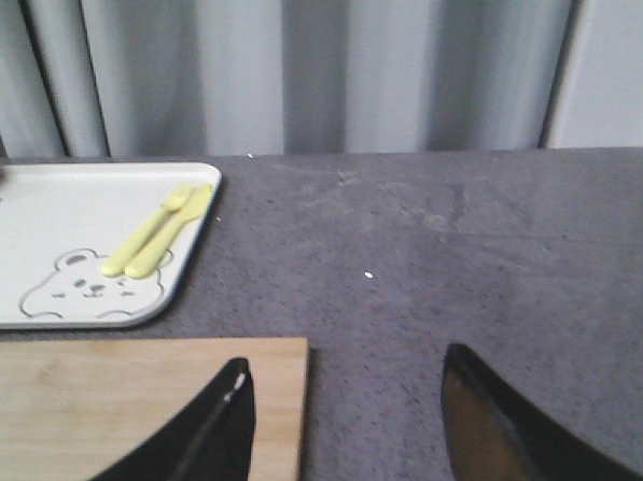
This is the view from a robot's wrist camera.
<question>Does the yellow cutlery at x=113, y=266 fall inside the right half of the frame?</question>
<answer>No</answer>
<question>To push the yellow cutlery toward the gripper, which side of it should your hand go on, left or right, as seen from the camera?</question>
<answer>Left</answer>
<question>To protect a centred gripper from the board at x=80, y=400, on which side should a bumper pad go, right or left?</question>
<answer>Left</answer>
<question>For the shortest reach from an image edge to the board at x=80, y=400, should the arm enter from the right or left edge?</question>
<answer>Left</answer>
